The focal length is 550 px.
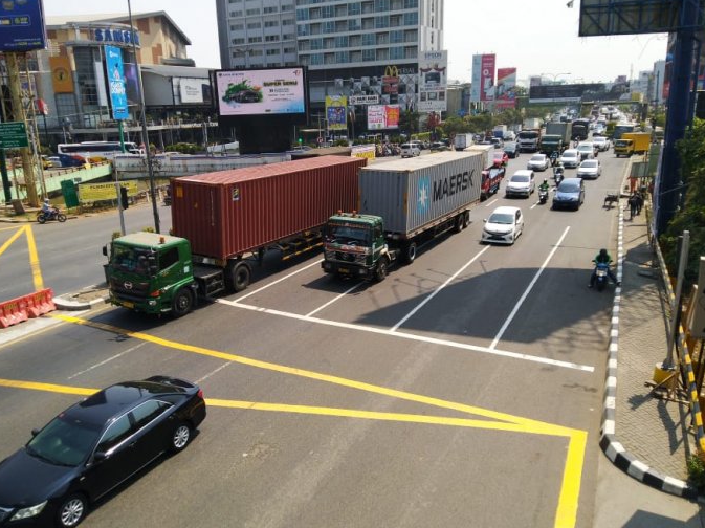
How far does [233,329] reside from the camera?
16542mm

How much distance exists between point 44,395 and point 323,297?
379 inches

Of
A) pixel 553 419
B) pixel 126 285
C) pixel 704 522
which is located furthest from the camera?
pixel 126 285

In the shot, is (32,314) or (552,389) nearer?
(552,389)

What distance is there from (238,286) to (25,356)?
729cm

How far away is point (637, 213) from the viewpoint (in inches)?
1343

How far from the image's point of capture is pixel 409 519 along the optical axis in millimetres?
8484

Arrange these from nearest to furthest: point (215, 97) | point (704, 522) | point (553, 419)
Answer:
point (704, 522)
point (553, 419)
point (215, 97)

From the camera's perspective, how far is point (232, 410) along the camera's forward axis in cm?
1178

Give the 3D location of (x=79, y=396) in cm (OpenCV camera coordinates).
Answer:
(-624, 302, 1237)

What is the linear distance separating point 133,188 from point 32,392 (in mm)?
36264

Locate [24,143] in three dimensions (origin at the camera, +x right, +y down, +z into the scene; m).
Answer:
(-21.92, -8.09, 36.32)

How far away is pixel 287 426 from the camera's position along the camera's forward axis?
11126mm

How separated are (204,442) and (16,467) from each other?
3.24 metres

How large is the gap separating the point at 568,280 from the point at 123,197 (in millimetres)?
18060

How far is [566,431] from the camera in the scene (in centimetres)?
1108

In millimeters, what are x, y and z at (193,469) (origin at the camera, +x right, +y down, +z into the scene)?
(-2841, 3671, 9728)

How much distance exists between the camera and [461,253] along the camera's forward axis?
84.9 feet

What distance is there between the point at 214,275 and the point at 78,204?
2553cm

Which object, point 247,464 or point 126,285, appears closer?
point 247,464

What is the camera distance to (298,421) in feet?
37.1

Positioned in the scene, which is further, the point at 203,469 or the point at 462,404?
the point at 462,404

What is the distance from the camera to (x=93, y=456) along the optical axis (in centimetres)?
851
